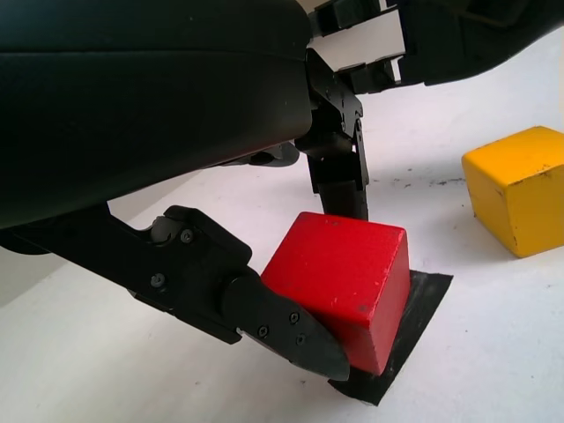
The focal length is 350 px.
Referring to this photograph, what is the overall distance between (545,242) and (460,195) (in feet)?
0.23

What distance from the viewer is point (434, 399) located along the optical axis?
0.16 metres

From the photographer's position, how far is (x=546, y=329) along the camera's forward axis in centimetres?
16.3

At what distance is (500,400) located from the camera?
0.15 meters

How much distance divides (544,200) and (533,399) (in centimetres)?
9.3

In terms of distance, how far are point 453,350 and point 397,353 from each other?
27 millimetres

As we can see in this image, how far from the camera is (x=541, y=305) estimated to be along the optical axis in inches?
6.75

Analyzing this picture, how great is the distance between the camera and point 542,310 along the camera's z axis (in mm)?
170

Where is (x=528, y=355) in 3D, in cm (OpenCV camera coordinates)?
(11.4, 6.8, 15.8)

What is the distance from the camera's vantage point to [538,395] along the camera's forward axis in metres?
0.15

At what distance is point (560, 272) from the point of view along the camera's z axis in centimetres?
17.9

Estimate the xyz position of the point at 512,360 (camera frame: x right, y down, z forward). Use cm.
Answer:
(10.7, 7.1, 15.8)

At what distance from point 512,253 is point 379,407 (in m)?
0.12

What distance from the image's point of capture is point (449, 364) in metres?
0.17

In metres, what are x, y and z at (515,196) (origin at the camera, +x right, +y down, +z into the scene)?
(0.118, -0.006, 0.172)

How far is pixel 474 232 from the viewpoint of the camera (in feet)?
0.72

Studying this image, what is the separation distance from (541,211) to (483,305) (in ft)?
0.19
